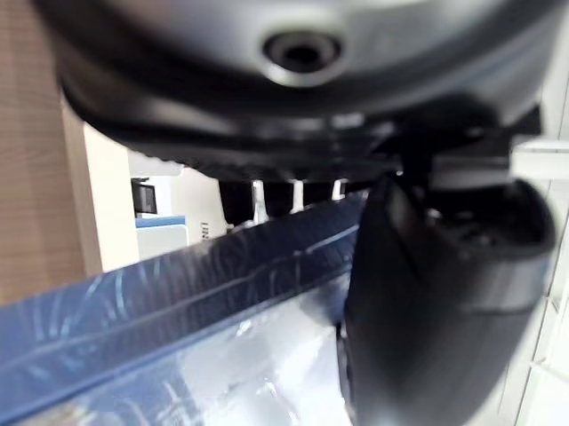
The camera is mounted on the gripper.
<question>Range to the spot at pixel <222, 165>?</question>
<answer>0.069 metres</answer>
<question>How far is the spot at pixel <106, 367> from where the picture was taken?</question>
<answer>0.069 metres</answer>
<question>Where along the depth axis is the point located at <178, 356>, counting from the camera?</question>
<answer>0.075 metres</answer>
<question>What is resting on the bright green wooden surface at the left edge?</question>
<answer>That surface is brown, not green.</answer>
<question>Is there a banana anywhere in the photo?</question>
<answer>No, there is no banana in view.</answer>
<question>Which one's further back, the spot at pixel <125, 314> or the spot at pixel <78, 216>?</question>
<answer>The spot at pixel <78, 216></answer>
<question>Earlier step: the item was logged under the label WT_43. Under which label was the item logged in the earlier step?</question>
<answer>WT_43</answer>
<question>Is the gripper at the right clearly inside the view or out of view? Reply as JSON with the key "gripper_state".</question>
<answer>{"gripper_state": "in view"}</answer>
